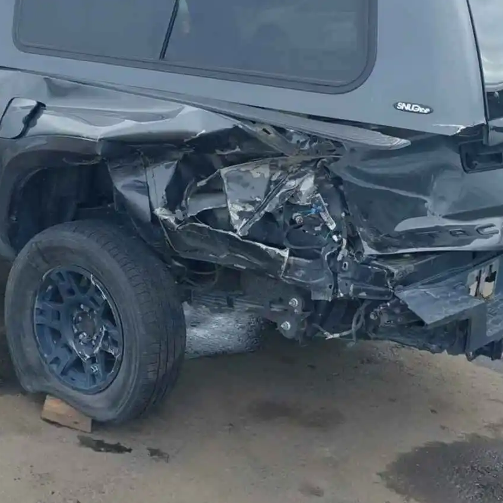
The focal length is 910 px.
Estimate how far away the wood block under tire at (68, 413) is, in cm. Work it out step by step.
Edges: (42, 407), (91, 426)
Real span ≈ 22.6 cm
Span in pixels = sqrt((91 - 42)^2 + (426 - 407)^2) = 53 px
Depth = focal length * real span / span in pixels = 910 * 22.6 / 53 = 388.0 cm
